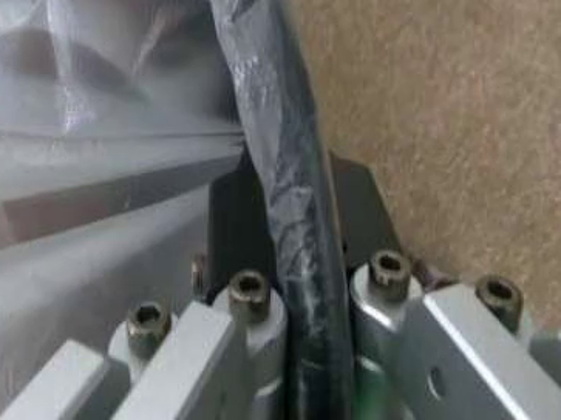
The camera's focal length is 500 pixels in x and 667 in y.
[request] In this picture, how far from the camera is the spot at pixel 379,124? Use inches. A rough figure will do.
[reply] 16 in
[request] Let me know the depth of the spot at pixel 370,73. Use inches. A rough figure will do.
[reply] 17 in
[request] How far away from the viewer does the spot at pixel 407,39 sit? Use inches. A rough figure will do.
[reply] 16 in
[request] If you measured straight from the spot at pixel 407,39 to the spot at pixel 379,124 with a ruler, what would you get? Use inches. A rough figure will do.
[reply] 2 in
